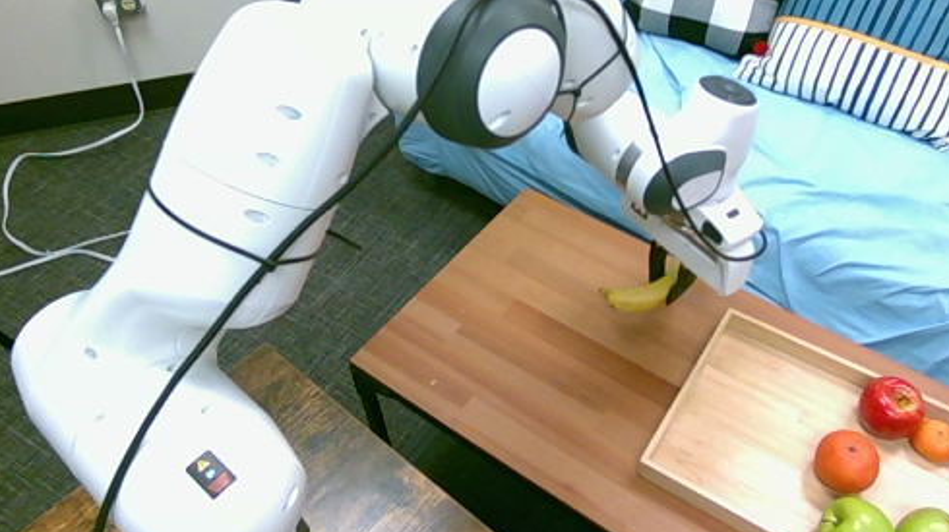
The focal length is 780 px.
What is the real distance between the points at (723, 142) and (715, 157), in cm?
2.4
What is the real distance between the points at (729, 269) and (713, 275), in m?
0.037
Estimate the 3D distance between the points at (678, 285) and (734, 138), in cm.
26.1
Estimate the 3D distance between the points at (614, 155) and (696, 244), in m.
0.198
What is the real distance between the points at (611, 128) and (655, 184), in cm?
8.6
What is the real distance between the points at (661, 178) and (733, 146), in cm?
10.6
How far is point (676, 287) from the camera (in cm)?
105.6
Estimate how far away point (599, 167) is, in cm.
88.3
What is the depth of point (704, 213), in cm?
92.2
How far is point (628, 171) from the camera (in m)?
0.843
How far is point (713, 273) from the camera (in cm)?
97.2
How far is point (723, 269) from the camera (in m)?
0.952
